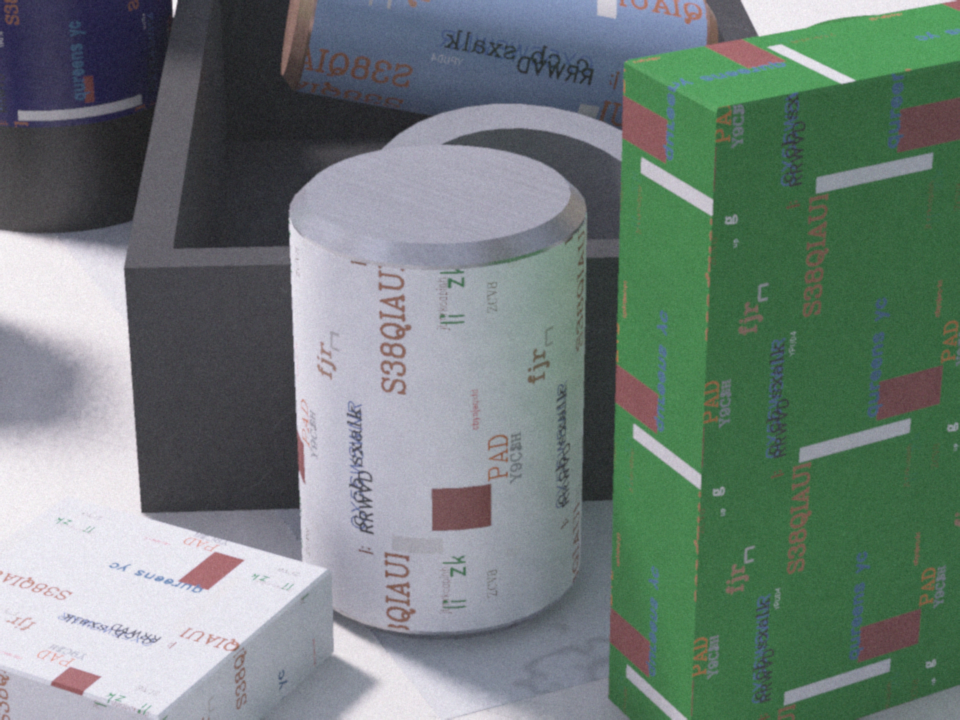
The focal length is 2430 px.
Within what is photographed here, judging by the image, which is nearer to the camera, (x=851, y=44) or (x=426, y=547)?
(x=851, y=44)

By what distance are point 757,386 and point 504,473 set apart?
9.1 cm

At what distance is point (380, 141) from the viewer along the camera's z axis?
94.1 cm

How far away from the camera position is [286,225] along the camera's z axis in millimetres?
865

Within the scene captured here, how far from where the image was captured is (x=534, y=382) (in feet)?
1.957

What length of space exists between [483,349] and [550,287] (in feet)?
0.074

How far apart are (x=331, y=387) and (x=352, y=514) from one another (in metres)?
0.034

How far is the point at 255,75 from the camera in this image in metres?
0.930

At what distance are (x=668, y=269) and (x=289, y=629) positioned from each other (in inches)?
5.46

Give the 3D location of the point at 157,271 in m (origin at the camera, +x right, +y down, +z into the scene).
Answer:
(-0.086, -0.024, 0.652)

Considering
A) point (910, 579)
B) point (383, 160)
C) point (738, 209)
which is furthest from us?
point (383, 160)

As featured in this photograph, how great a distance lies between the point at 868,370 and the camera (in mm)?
547

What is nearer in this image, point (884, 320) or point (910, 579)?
point (884, 320)

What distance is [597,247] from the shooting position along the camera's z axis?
0.663 m

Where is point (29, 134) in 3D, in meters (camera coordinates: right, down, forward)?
(-0.157, -0.079, 0.850)

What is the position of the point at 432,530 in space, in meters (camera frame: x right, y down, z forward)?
(-0.012, 0.042, 0.604)

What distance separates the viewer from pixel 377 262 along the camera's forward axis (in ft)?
1.890

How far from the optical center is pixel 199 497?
0.682 m

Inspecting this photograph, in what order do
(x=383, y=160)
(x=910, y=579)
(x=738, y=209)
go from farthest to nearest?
(x=383, y=160)
(x=910, y=579)
(x=738, y=209)

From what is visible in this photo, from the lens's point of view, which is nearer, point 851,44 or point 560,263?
point 851,44

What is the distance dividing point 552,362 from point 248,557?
0.091 metres

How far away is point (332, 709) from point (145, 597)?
0.053m

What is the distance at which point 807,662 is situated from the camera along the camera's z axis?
57.4cm
